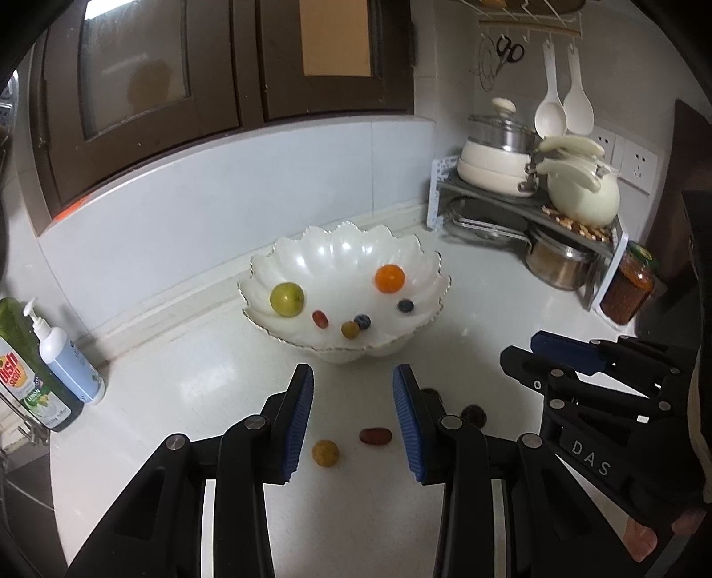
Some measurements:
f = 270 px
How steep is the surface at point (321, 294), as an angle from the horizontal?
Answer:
3°
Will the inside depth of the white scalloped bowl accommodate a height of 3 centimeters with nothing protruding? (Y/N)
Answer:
Y
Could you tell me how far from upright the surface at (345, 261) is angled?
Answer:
48°
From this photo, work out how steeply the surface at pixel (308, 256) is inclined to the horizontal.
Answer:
52°
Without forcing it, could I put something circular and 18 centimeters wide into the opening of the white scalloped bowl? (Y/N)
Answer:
Y
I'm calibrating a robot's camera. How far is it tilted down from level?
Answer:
38°
